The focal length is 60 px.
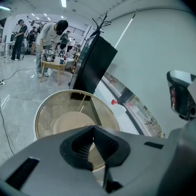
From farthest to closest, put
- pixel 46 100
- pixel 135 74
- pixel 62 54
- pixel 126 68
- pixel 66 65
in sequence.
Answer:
pixel 62 54
pixel 66 65
pixel 126 68
pixel 135 74
pixel 46 100

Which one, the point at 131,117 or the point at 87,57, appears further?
the point at 131,117

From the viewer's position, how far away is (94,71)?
0.812 metres

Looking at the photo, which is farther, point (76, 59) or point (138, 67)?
point (76, 59)

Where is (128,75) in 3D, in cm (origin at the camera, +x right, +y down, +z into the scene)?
(45.4, -33.0, 78.2)

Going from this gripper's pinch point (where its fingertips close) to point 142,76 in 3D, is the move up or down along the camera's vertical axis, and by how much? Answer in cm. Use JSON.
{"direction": "up", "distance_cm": 33.1}

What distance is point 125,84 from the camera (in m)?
0.816

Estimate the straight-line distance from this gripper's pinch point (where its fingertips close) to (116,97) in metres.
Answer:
0.986

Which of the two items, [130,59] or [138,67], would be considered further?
[130,59]

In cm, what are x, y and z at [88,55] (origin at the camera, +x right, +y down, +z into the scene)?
(-11.0, -53.2, 62.4)

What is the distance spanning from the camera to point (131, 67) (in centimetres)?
74.0

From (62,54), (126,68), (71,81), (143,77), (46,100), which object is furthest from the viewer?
(62,54)

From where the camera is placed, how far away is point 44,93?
0.789 metres

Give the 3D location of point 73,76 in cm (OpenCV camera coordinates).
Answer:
(-43.9, -39.8, 96.4)

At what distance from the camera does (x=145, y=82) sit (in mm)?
591

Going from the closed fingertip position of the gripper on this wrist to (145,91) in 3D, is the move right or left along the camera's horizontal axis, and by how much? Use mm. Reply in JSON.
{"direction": "right", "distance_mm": 561}

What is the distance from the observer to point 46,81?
3.288ft

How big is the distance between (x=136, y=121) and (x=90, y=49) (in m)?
1.114

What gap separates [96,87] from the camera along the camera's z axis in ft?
3.455

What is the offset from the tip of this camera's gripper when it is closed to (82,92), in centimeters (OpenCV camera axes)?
(-15.8, -11.1, 46.8)

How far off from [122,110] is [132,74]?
532 millimetres

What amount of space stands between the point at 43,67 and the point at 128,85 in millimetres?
1524

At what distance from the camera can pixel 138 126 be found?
64.9 cm

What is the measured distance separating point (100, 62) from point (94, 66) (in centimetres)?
10.3

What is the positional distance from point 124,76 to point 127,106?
484 mm

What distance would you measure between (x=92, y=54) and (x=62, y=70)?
1646 millimetres

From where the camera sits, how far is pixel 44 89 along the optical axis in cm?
82.8
